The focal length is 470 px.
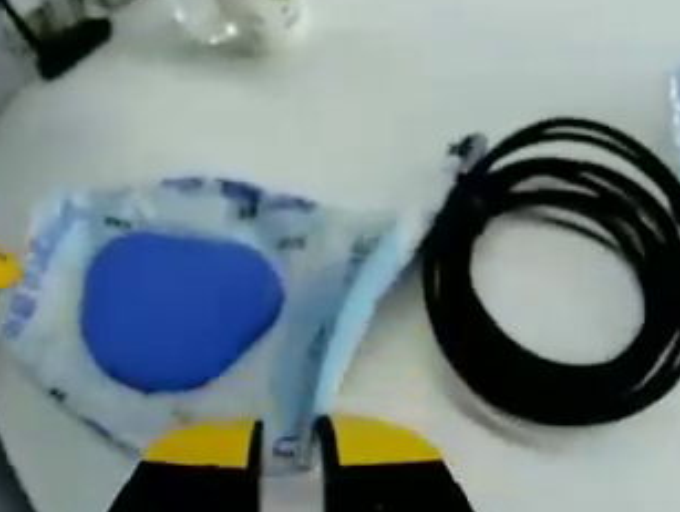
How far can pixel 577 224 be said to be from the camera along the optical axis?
0.547ft

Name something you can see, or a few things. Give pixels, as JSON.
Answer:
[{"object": "black coiled cable", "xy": [565, 273]}]

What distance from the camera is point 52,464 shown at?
166mm

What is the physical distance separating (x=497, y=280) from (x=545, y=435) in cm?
5.9

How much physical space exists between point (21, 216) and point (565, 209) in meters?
0.336

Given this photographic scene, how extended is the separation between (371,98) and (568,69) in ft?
0.357

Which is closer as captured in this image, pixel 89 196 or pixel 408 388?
pixel 408 388

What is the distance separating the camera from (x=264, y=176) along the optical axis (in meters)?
0.228

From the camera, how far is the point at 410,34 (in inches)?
10.37

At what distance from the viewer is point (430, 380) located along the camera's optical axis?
0.153 metres

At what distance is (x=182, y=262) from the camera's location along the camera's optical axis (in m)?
0.195

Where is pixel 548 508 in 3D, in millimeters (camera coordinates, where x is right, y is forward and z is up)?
(65, 118, -77)

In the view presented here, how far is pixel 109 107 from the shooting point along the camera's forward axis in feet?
1.072

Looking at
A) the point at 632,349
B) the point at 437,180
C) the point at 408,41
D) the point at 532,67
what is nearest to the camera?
the point at 632,349

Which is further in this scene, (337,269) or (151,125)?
(151,125)

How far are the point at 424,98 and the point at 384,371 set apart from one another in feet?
0.461

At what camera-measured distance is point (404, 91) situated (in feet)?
0.771

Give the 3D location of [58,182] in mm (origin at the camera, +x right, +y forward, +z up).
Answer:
(-198, 287, 49)
